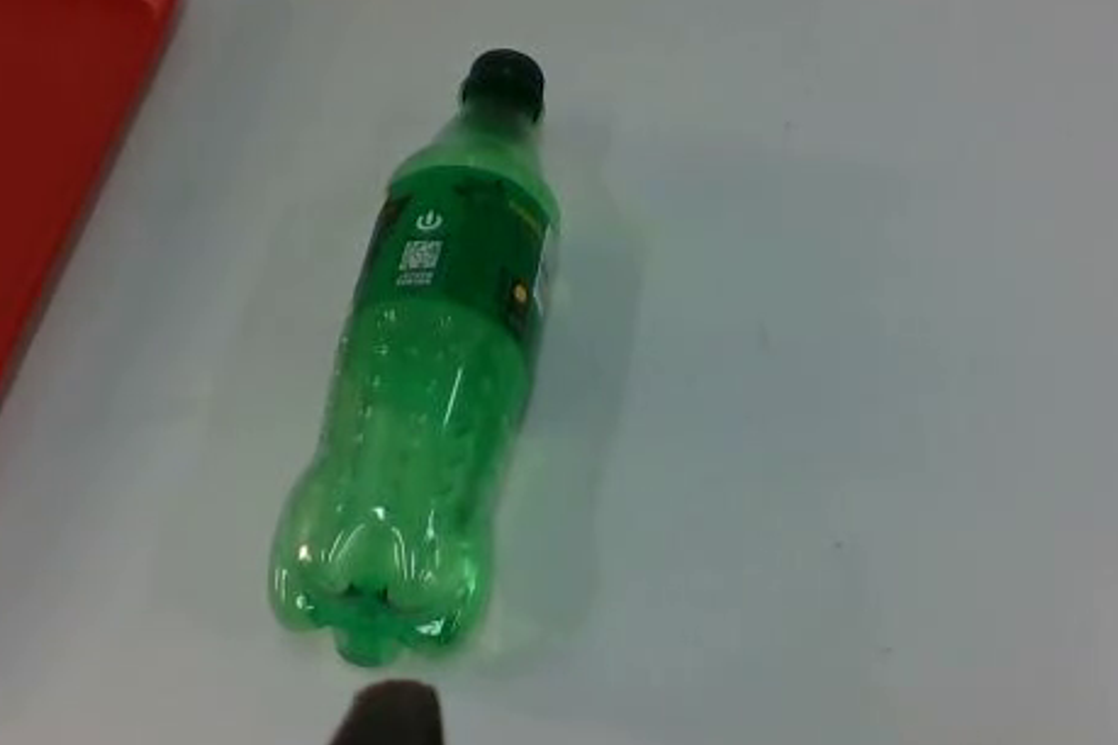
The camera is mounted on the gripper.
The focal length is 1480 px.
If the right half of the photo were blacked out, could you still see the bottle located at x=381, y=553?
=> yes
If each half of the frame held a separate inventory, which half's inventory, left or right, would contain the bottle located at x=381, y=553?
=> left
